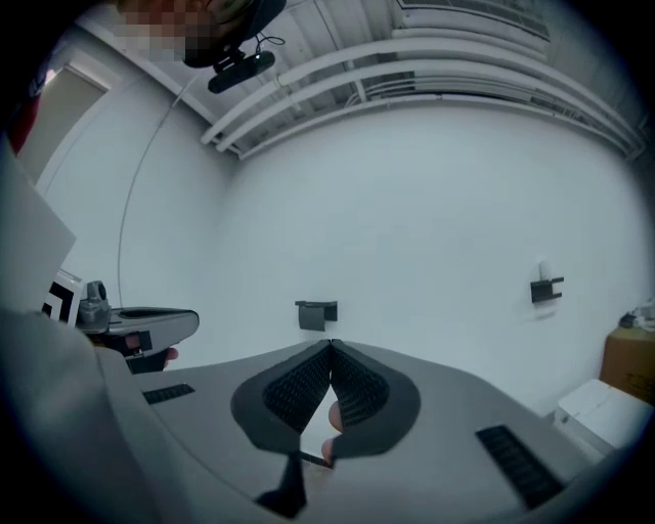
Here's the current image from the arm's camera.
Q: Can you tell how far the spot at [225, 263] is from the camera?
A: I'd estimate 111.6 centimeters.
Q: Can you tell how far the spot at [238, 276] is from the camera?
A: I'd estimate 101.6 centimeters.
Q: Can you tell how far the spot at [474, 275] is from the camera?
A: I'd estimate 51.3 centimeters.
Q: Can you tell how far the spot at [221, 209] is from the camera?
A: I'd estimate 133.0 centimeters.
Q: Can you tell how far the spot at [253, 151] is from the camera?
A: I'd estimate 127.5 centimeters.
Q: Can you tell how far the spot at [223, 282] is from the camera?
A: I'd estimate 108.1 centimeters.
